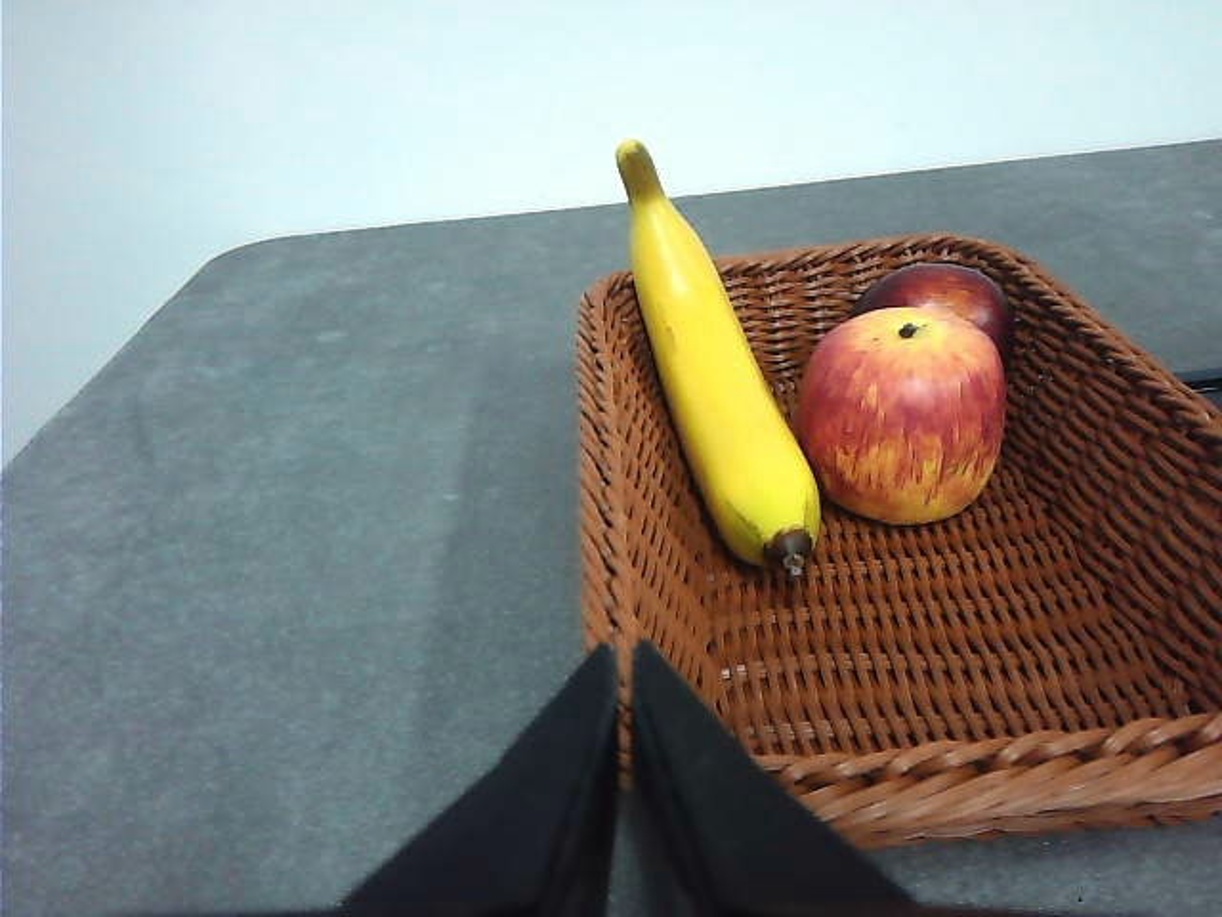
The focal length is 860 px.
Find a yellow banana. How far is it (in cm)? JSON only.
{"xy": [753, 472], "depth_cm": 28.0}
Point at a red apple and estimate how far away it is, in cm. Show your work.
Position in the image: (902, 396)
Edge pixels: (901, 308), (901, 522)
Span in pixels = 522 - 308 = 214 px
True span ≈ 7.5 cm
Depth = focal length * true span / span in pixels = 860 * 7.5 / 214 = 30.1 cm
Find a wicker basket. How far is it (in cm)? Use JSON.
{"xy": [1003, 667], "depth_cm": 25.7}
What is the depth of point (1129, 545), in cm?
27.4
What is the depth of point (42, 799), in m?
0.258
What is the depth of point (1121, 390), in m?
0.291
